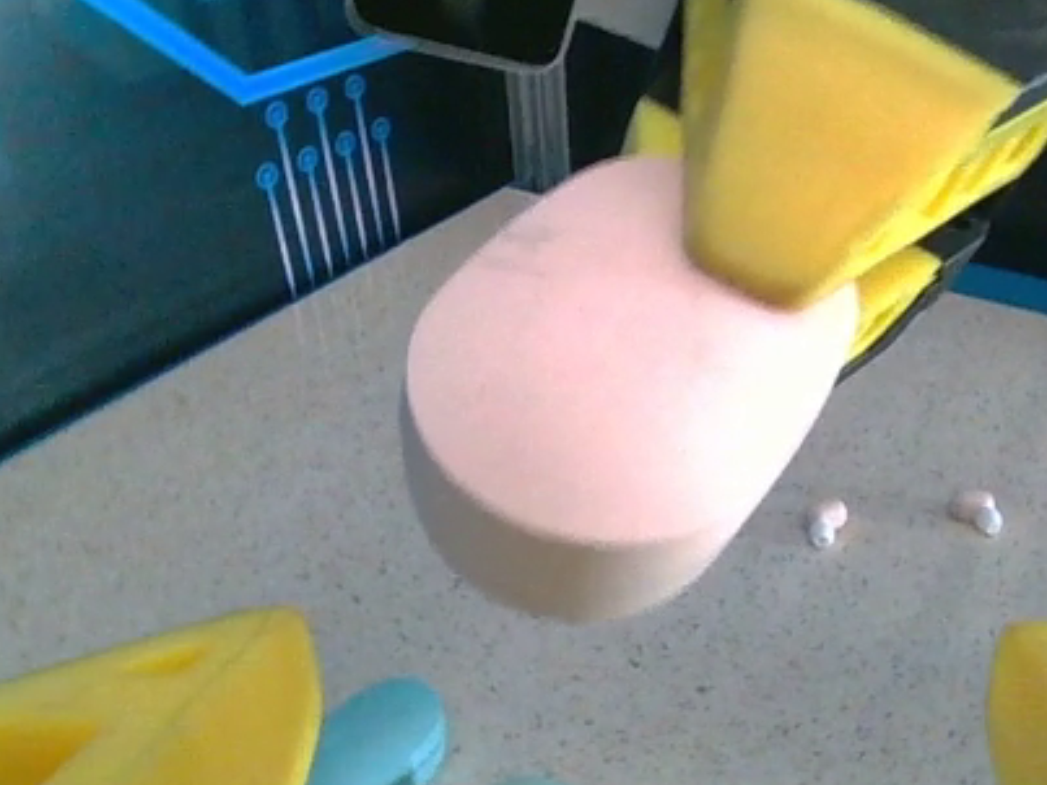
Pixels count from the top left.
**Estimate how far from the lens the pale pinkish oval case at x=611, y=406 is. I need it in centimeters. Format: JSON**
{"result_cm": 9.9}

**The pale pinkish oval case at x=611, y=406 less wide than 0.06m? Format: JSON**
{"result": true}

